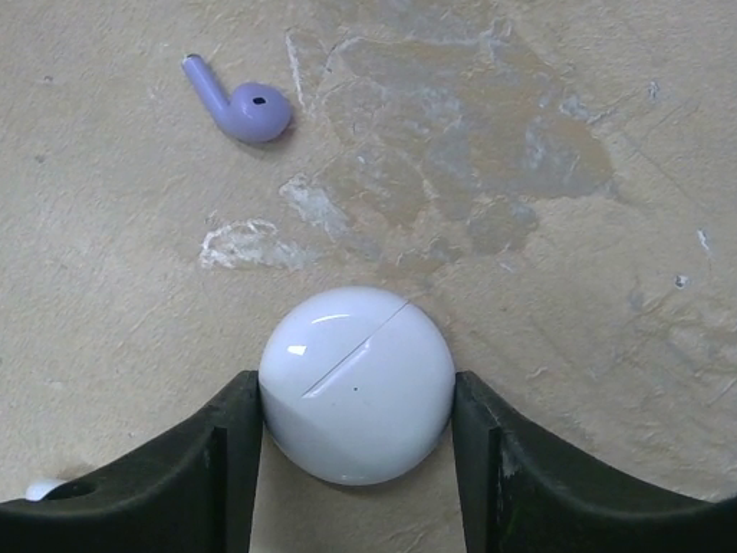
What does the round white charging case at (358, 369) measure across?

4.7 cm.

